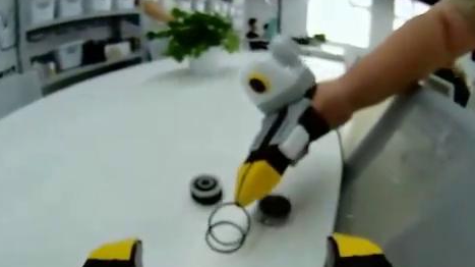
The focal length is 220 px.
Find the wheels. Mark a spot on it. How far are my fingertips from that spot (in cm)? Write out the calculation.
Where the fingertips would meet: pixel (236, 242), depth ≈ 11.6 cm
Wheels: pixel (205, 188), depth ≈ 27.0 cm
Forward = object depth − fingertip depth = 27.0 − 11.6 = 15.4 cm
Right of the fingertips ≈ -3.5 cm
Down from the fingertips ≈ 0.2 cm
Total distance = √(forward² + right² + down²) = √(15.4² + (-3.5)² + 0.2²) = 15.8 cm
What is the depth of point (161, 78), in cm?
86.7
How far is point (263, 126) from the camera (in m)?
0.276
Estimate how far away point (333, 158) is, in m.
0.368
